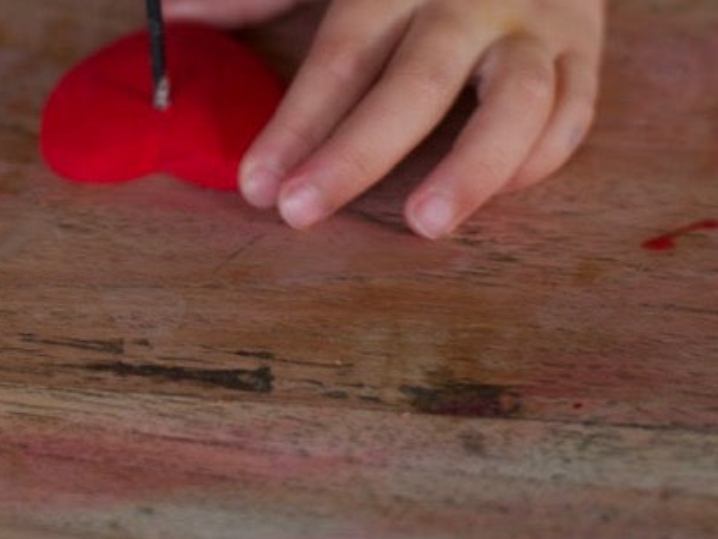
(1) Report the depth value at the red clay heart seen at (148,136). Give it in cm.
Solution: Roughly 51.5 cm.
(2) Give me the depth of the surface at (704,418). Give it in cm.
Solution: Roughly 45.5 cm.
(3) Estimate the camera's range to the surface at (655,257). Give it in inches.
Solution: That's 19.3 in.
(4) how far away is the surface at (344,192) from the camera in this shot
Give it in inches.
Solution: Somewhere near 19.8 in.
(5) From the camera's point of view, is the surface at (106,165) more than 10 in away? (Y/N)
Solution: Y
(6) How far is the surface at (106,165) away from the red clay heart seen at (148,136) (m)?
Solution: Best guess: 0.010 m.
